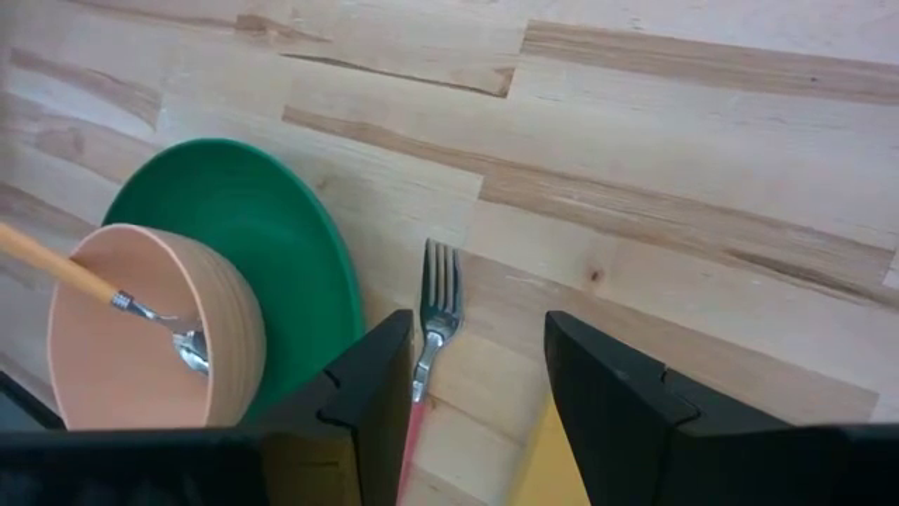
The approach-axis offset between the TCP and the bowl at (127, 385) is 175 mm.
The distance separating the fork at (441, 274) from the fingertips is 161 mm.
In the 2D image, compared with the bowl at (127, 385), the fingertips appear higher.
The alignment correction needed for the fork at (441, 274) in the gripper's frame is 14 mm left and 51 mm down.
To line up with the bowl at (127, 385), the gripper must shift left.
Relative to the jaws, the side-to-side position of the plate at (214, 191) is 178 mm left.
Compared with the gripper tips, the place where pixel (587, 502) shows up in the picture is lower.
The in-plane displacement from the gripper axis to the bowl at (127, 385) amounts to 241 mm left and 148 mm down.
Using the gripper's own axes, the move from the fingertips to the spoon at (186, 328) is 190 mm left, 101 mm down and 177 mm forward.
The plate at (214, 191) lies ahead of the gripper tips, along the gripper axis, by 224 mm.
